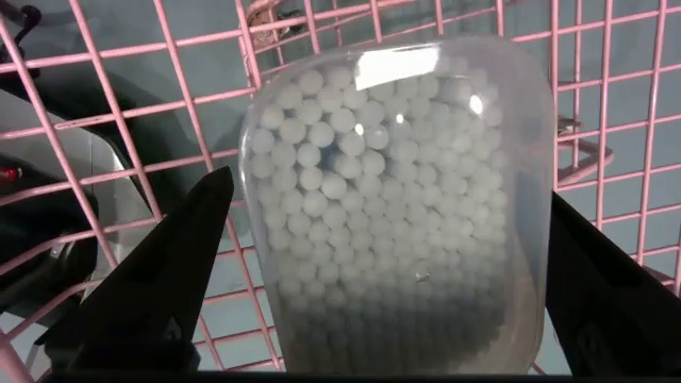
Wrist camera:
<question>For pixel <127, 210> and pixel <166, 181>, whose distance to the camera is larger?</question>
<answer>pixel <166, 181></answer>
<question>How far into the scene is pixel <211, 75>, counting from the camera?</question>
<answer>0.716 m</answer>
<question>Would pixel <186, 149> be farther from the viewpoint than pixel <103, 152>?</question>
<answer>yes</answer>
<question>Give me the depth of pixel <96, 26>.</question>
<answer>0.692 m</answer>
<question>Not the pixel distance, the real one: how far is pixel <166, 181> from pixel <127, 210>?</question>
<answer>0.166 m</answer>
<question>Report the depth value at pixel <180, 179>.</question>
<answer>0.773 m</answer>
